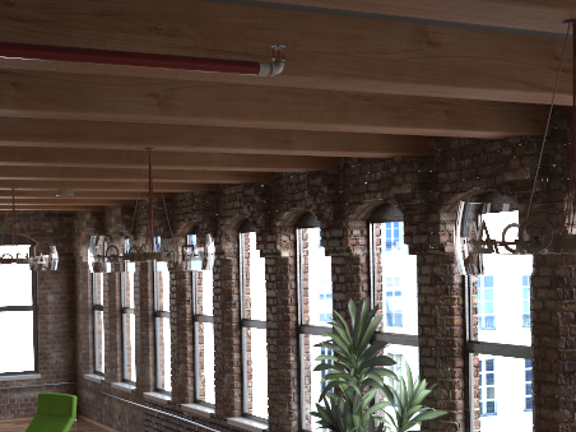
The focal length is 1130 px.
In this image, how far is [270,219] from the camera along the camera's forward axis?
11.0m

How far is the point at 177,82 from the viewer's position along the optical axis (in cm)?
602

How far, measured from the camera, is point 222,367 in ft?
40.4

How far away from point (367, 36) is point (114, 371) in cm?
1215

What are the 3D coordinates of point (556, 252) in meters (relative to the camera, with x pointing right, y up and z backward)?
(0.77, -0.11, -3.20)

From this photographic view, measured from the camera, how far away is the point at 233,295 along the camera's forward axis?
40.2 feet

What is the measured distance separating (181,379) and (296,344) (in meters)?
3.08

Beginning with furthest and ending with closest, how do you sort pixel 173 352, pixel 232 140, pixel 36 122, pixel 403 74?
pixel 173 352 → pixel 232 140 → pixel 36 122 → pixel 403 74

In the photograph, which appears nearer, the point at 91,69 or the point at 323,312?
the point at 91,69

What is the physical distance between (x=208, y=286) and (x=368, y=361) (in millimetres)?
5524

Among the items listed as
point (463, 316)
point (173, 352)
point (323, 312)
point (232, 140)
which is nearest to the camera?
point (232, 140)

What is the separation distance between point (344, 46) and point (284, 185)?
5.97 metres

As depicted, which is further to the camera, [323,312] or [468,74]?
[323,312]

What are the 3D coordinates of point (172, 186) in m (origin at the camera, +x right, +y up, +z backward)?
(-1.20, 0.30, -12.16)

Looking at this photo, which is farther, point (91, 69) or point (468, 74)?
point (468, 74)

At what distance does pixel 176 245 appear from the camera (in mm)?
7242

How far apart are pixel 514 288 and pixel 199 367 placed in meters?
6.39

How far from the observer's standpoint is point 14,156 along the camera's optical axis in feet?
28.2

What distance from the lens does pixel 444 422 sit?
827 cm

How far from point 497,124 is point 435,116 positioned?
1.48ft

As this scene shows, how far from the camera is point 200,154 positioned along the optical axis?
9173 millimetres

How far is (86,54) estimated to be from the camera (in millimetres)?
3699

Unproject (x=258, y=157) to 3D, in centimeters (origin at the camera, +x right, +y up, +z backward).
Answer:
(-24, 48, -938)
